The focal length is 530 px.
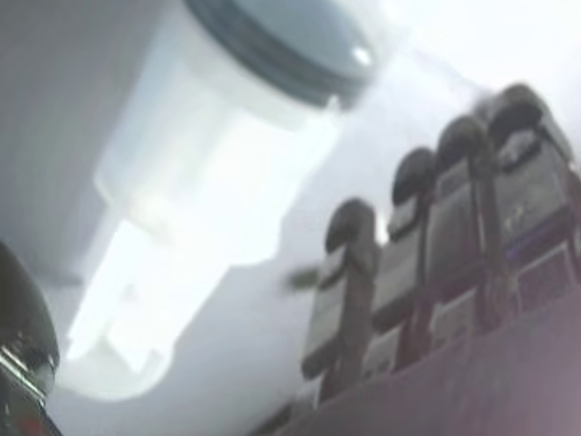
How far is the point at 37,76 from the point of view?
0.234 meters

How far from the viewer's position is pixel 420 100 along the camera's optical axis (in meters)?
0.297

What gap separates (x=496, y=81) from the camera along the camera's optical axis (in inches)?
11.87

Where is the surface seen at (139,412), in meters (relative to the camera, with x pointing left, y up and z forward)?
(0.139, -0.182, 0.508)

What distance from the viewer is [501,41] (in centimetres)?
28.0

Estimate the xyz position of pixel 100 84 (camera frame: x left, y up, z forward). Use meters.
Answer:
(0.076, 0.054, 0.244)

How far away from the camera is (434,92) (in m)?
0.295

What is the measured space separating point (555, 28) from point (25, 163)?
27.4cm

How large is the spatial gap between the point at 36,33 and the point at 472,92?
0.212 meters

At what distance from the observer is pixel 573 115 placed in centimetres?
34.8

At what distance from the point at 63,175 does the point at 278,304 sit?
0.201 metres

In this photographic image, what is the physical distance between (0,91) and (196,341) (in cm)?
24.9

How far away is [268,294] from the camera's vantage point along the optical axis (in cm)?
41.0

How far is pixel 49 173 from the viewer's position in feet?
0.887

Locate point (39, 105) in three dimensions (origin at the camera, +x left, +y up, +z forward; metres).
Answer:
(0.100, 0.044, 0.243)

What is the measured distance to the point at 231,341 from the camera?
1.489ft
